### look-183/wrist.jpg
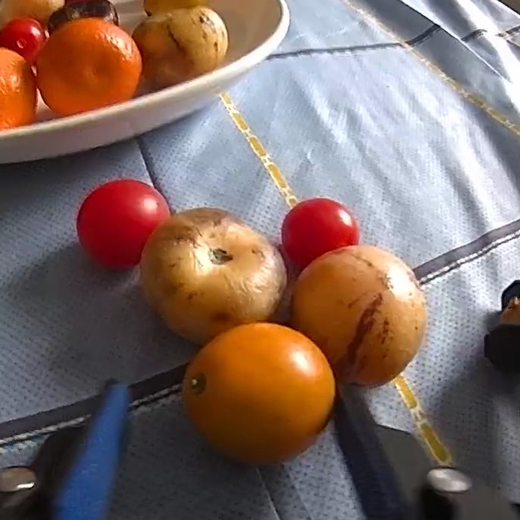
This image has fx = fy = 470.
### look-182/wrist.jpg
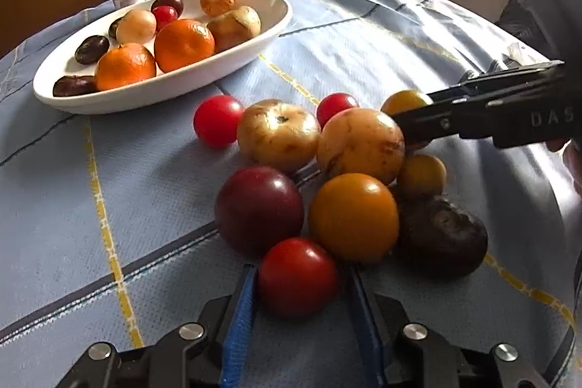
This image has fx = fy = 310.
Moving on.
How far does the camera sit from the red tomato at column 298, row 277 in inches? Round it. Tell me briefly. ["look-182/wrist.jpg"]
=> Roughly 4 inches.
